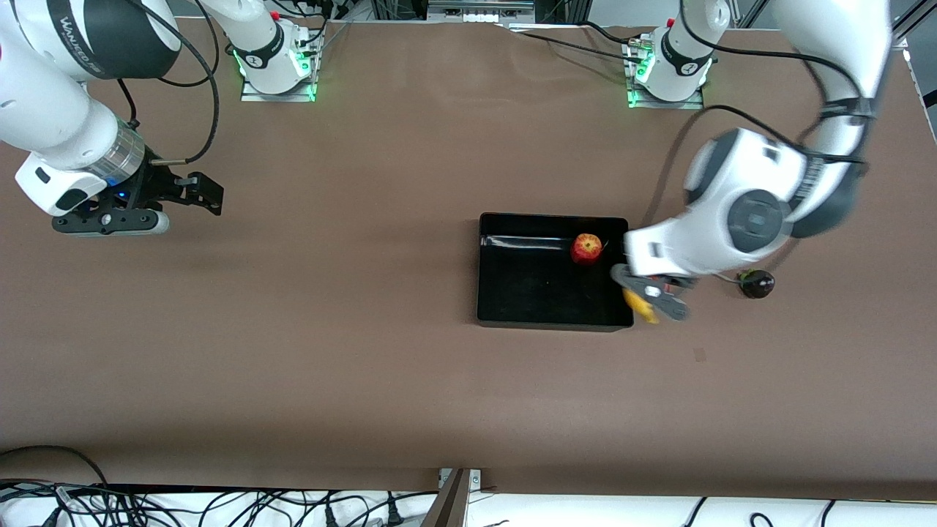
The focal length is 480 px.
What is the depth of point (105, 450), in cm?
98.1
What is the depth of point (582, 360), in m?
1.04
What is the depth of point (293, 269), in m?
1.11
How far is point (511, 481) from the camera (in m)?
0.95
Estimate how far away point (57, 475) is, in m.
0.97
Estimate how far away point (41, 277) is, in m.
1.10
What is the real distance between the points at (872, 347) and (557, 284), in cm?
69.9
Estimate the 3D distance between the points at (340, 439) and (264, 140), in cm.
76.5
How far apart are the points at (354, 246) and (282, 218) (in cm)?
19.4
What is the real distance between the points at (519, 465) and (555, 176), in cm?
67.5
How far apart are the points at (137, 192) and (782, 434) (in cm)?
122.5
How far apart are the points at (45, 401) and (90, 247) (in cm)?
34.8
